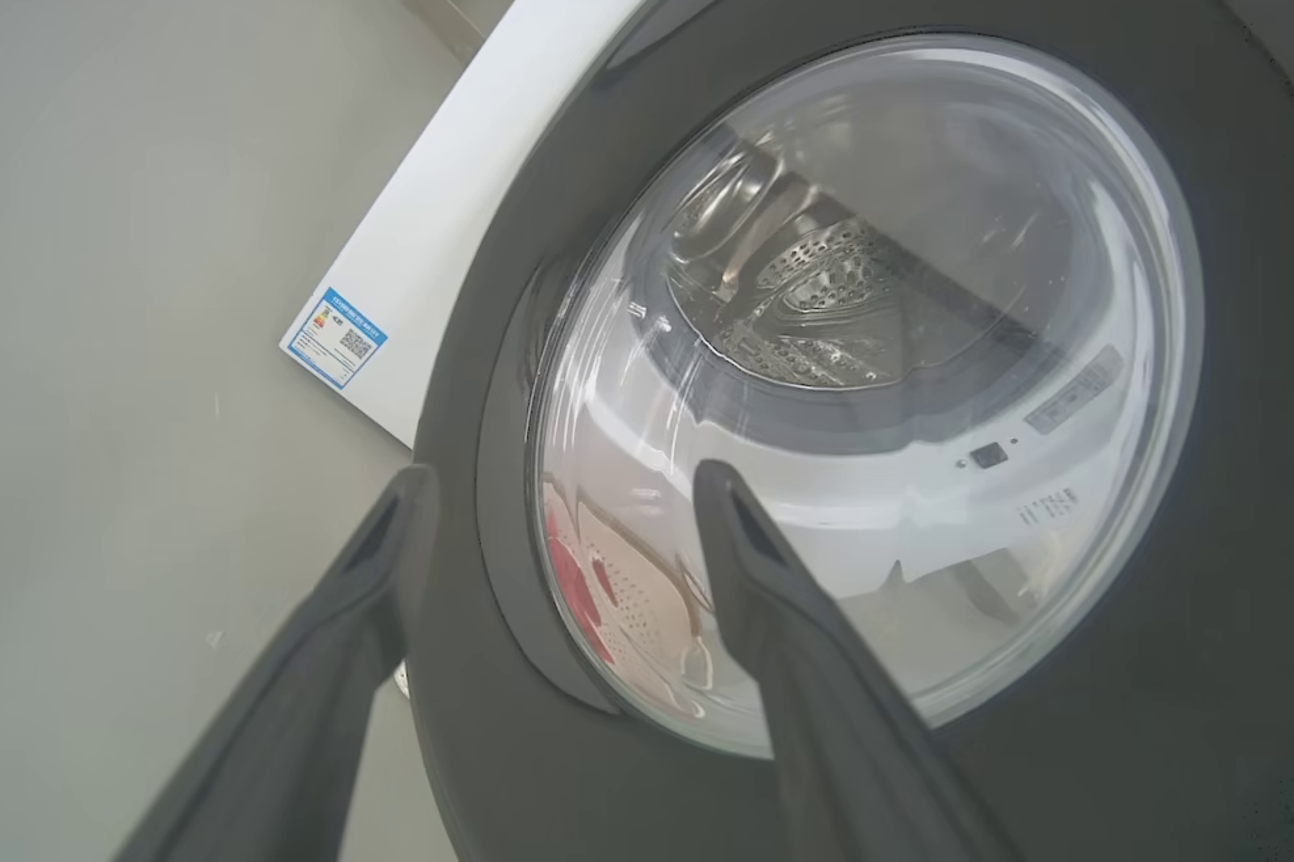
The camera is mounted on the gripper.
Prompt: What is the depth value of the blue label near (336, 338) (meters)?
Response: 0.614 m

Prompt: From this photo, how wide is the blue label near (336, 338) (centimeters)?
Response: 6.8 cm

